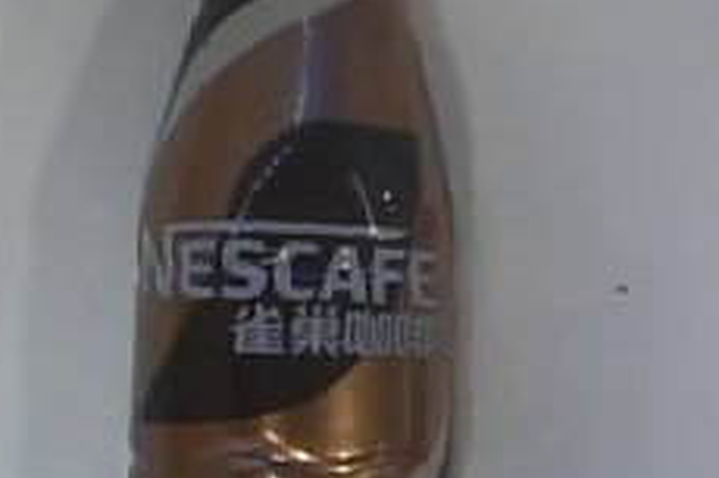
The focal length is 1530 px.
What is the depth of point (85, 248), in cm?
30.5
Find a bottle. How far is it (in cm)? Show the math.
Position in the image: (298, 307)
Edges: (150, 168), (444, 173)
Size in the image = √((444 − 150)² + (173 − 168)²) = 294 px
True size ≈ 5.1 cm
Distance from the camera = focal length × true size / size in the image = 1530 × 5.1 / 294 = 26.5 cm
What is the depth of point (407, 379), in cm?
25.9
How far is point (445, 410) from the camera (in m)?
0.269
